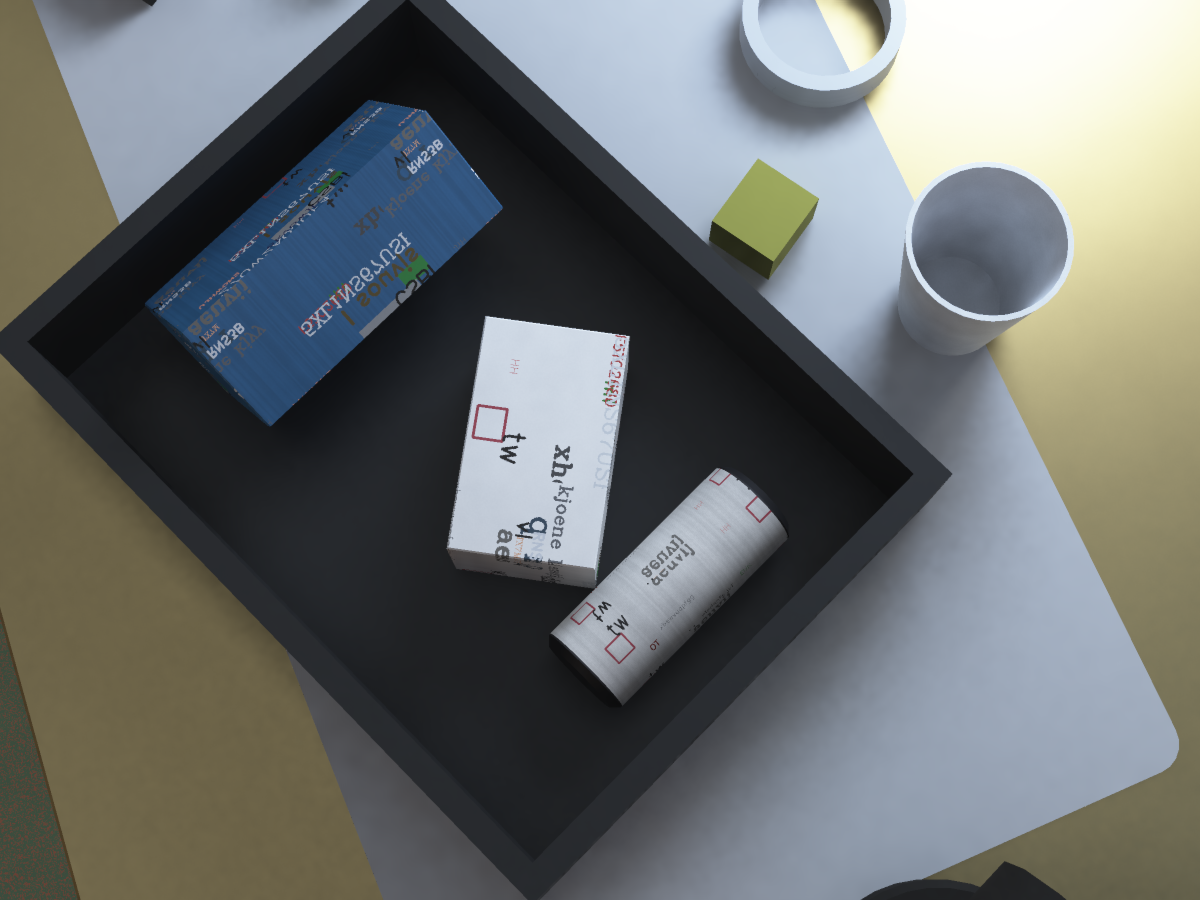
From the camera, how far is the cup at [980, 255]?
Options: 47.8 centimeters | 102.3 centimeters | 22.3 centimeters
Answer:
102.3 centimeters
From the camera, how far is the block at [763, 218]?
Options: 47.6 centimeters | 101.0 centimeters | 147.1 centimeters | 69.4 centimeters
Answer:
101.0 centimeters
From the camera, how far is pixel [570, 755]?
Options: 164.1 centimeters | 97.4 centimeters | 57.8 centimeters | 34.3 centimeters
Answer:
97.4 centimeters
From the camera, how far is the box at [539, 452]?
Options: 61.4 centimeters | 94.5 centimeters
Answer:
94.5 centimeters
From the camera, how far is pixel [805, 228]?
Options: 104.2 centimeters | 63.7 centimeters | 23.8 centimeters | 39.0 centimeters
Answer:
104.2 centimeters
